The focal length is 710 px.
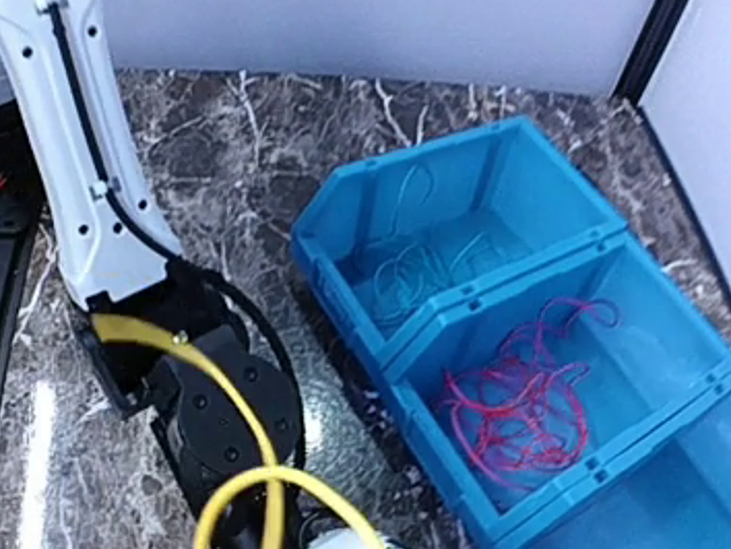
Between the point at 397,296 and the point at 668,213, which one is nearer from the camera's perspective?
the point at 397,296

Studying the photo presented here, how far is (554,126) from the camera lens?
0.830 metres

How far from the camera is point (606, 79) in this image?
0.941 metres

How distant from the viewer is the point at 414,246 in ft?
2.215

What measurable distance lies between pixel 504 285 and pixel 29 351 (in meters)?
0.390

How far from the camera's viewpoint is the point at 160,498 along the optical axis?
495 millimetres

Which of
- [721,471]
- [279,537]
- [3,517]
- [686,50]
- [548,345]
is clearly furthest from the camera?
[686,50]

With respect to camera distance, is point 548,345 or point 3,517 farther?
point 548,345

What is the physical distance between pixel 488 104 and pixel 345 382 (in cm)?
42.8

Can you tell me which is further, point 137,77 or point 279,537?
point 137,77

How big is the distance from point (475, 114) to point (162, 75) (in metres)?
0.375

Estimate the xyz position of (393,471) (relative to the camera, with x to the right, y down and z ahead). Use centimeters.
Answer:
(2.1, 15.4, 53.8)

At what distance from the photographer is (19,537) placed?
1.494 feet

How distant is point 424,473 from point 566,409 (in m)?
0.142

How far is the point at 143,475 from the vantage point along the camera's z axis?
504mm

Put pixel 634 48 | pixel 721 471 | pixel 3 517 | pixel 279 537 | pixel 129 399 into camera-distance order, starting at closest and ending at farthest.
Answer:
pixel 279 537 → pixel 129 399 → pixel 3 517 → pixel 721 471 → pixel 634 48

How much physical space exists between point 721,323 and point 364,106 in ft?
1.523

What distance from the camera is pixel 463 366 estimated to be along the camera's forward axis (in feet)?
1.917

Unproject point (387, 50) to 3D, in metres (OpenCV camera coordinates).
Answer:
(0.026, -0.285, 0.871)

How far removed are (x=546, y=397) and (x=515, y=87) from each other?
449 millimetres

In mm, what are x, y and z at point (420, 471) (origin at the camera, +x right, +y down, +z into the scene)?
(42, 155, 540)

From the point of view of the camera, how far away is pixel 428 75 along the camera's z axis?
912 mm

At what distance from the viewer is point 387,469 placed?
1.767ft
